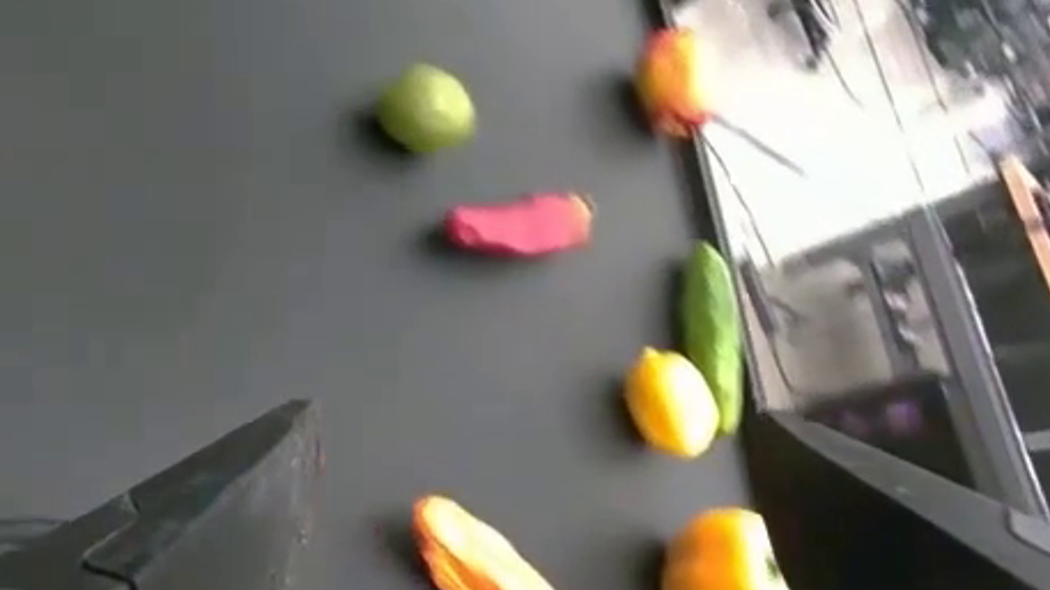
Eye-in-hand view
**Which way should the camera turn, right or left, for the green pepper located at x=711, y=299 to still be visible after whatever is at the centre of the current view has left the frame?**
right

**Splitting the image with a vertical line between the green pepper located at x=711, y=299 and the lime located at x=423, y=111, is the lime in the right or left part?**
left

